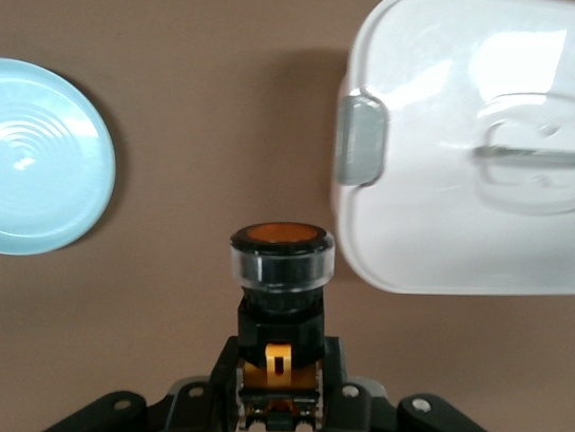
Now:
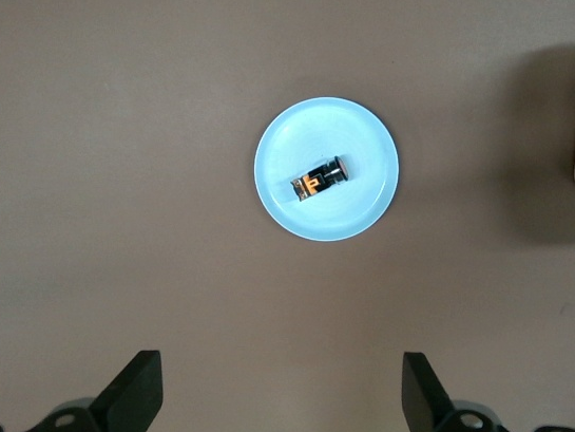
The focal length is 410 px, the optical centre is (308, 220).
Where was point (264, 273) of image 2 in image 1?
out of view
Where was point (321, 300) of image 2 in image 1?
[11, 337]
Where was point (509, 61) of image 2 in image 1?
[261, 58]
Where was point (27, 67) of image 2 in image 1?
out of view
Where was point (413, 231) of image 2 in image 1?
[141, 252]
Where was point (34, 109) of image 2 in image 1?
out of view
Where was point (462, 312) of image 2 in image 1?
[205, 359]
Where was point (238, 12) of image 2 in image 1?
out of view
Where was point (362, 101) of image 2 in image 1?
[75, 77]
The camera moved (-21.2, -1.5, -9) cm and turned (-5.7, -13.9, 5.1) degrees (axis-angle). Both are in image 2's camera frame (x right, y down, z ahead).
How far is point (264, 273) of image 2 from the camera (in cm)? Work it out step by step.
Same point in image 1: out of view, so can't triangulate
Depth by eye ≈ 58.7 cm
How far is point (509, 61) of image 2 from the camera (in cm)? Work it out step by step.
Same point in image 1: (261, 58)
Lens distortion: small
Corrected for the turn = (261, 58) rotated by (5.7, 13.9, -5.1) degrees = (344, 10)
Shift in x = 344 − 509 = -165 px
Pixels from centre = 344 − 308 = 36 px
Depth = (focal length × move right − pixels from centre × move ahead) ÷ shift = (410 × (-21.2) − 36 × (-9)) ÷ (-165) = (-8692 − (-324)) ÷ (-165) = -8368 ÷ (-165) = 50.7 cm
